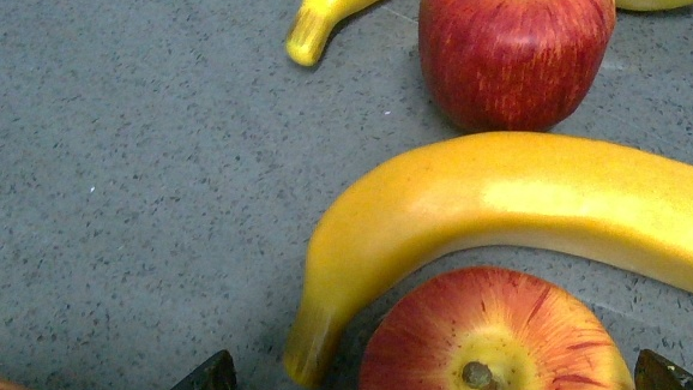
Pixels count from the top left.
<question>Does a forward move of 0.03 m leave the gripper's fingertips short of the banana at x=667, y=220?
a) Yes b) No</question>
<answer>a) Yes</answer>
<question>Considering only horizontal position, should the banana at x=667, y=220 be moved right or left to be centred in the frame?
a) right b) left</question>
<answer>b) left</answer>
